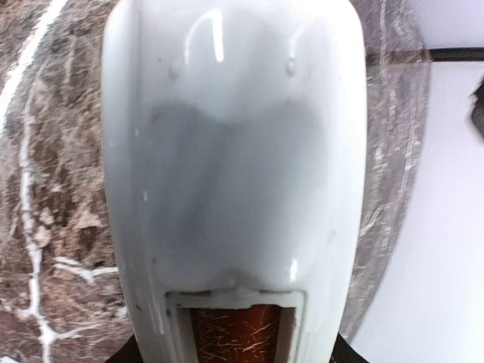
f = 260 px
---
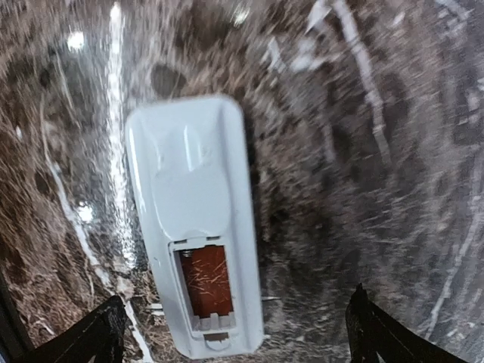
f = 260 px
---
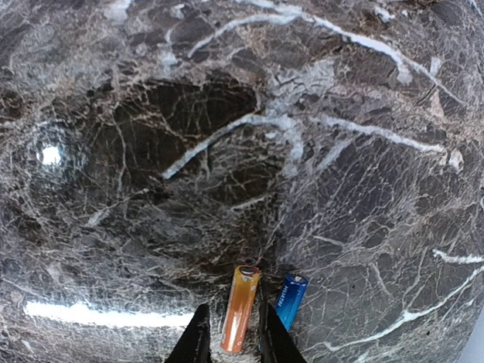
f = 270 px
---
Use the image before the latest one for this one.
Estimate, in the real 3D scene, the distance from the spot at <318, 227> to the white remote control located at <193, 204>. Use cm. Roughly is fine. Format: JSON {"result_cm": 7}
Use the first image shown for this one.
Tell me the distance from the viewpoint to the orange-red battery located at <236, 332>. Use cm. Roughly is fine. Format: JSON {"result_cm": 5}
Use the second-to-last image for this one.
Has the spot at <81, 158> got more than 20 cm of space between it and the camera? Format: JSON {"result": false}
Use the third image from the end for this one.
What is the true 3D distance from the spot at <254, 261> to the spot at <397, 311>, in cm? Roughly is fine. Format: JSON {"result_cm": 61}
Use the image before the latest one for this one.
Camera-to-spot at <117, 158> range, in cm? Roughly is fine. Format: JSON {"result_cm": 11}
